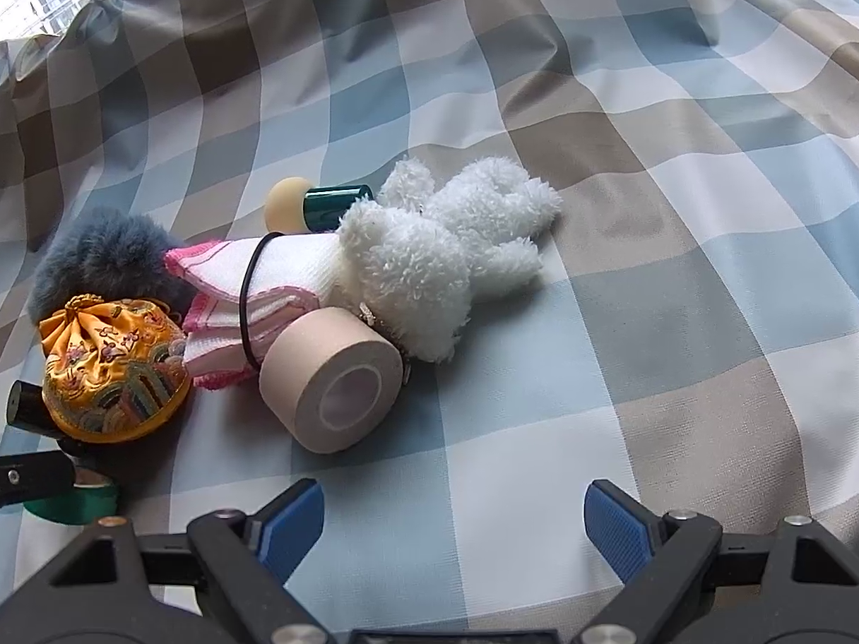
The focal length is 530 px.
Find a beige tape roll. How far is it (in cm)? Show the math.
Pixel: (330, 376)
Endpoints: (290, 431), (367, 327)
Size in pixels = sqrt((367 - 290)**2 + (431 - 327)**2) = 129 px
Actual size ~ 4.4 cm
Depth = focal length * actual size / size in pixels = 530 * 4.4 / 129 = 18.1 cm
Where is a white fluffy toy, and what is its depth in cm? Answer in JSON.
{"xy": [417, 252], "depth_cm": 18.6}
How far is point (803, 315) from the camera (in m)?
0.181
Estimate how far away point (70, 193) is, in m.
0.413
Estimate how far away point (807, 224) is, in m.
0.206
